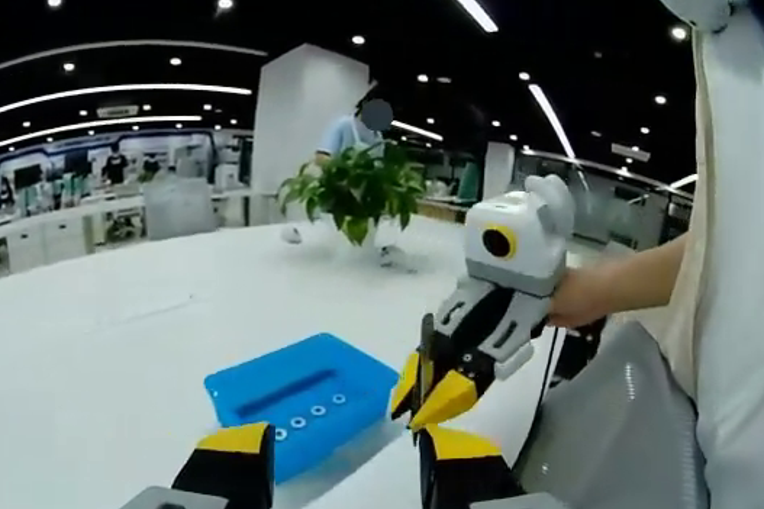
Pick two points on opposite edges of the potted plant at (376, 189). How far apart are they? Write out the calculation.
Real size ≈ 33.2 cm
Opposite edges: (305, 214), (421, 175)
Size in the image = √((421 − 305)² + (214 − 175)²) = 122 px
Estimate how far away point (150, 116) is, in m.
3.743
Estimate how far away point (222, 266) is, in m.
0.744
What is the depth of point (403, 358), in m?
0.424
